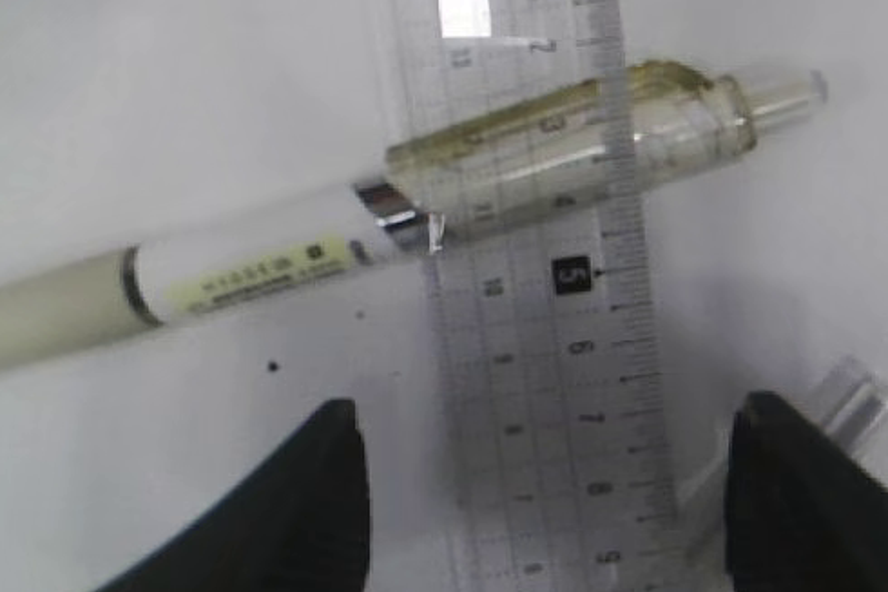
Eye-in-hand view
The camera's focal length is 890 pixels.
how far the beige pen at (423, 223) from gripper fingers
(A) 0.03 m
(B) 0.06 m
(C) 0.02 m
A
